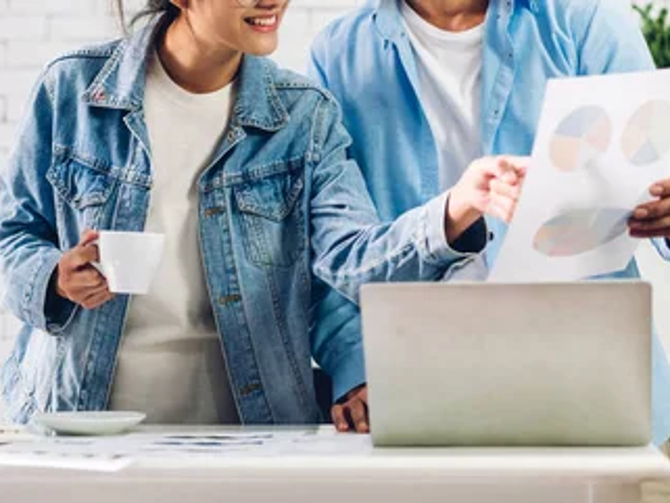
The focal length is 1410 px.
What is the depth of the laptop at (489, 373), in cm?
127.4
